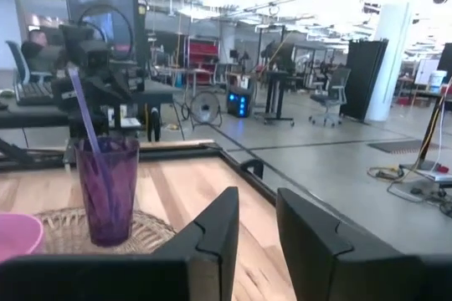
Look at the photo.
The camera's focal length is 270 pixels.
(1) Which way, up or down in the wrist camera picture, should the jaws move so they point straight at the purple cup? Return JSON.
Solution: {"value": "down"}
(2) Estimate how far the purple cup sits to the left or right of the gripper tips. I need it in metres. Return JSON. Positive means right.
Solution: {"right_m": -0.187}
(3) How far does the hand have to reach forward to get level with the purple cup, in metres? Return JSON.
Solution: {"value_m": 0.236}
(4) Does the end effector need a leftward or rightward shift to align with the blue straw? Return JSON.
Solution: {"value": "left"}
